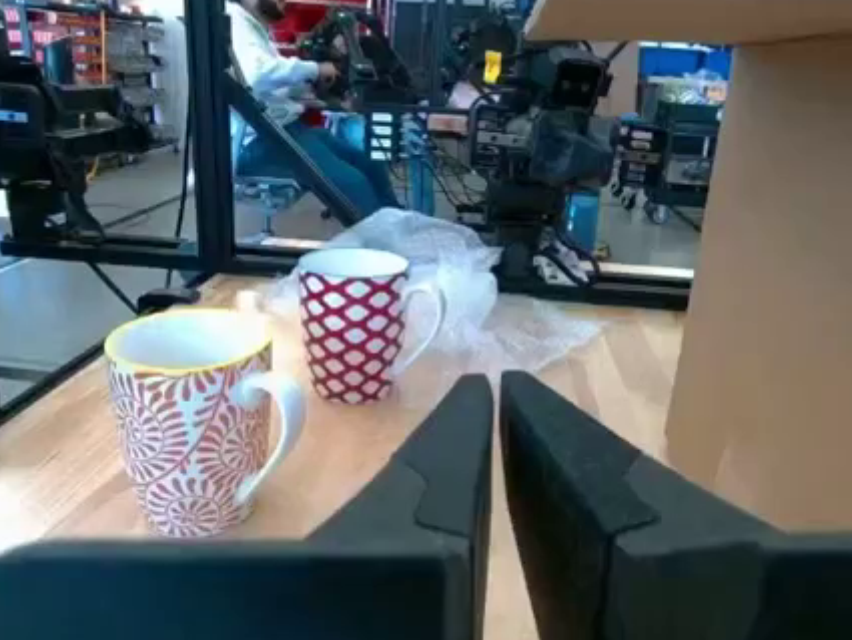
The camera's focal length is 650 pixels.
| distance from camera to the mug at 193,380 (centimetres) | 31.5 |
| lateral move to align with the mug at 193,380 (centimetres; use signs: + is left) | +12.9 |
